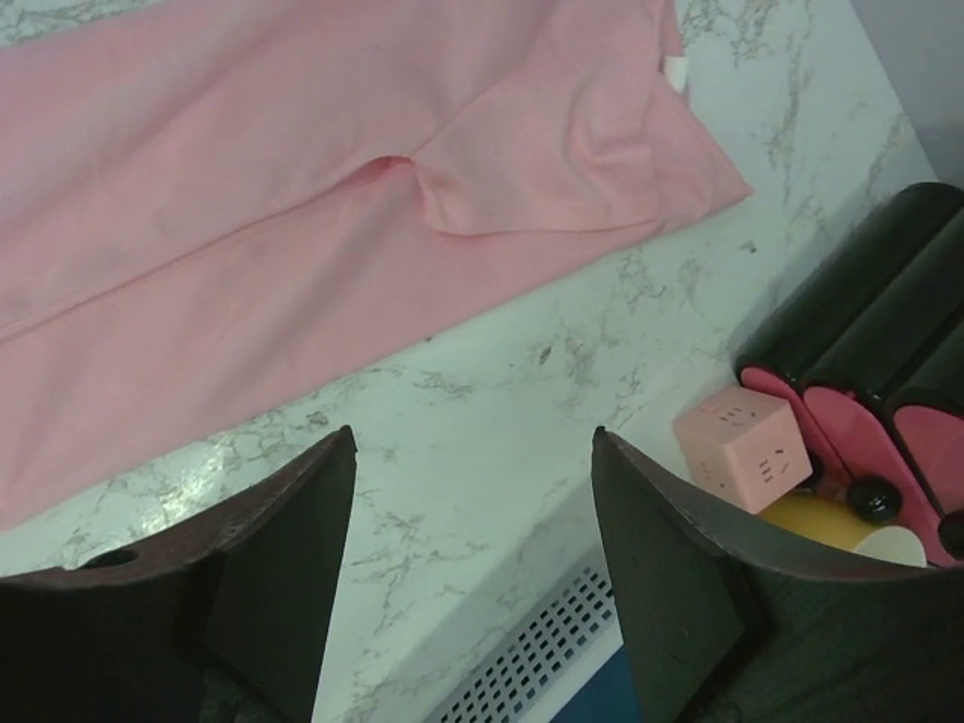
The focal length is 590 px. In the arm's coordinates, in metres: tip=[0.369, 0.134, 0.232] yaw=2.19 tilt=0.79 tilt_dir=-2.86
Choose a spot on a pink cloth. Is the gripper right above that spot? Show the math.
Pink cloth: pixel (259, 195)
Spot straight below the gripper: (361, 353)
Error right in the picture ≈ -0.053 m
Error up in the picture ≈ 0.089 m
Picture right, in the arm's axes = (cos(yaw), sin(yaw)) = (cos(2.19), sin(2.19)) = (-0.580, 0.814)
Picture up, in the arm's axes = (-sin(yaw), cos(yaw)) = (-0.814, -0.580)
Move = error right × picture right + error up × picture up = -0.053 × (-0.580, 0.814) + 0.089 × (-0.814, -0.580) = (-0.042, -0.095) m
New position = tip + move = (0.369, 0.134) + (-0.042, -0.095) = (0.327, 0.039) m
Distance to move = √((-0.042)² + (-0.095)²) = 0.104 m
Lined up (within 0.02 m)? 0.104 ≥ 0.02, so no
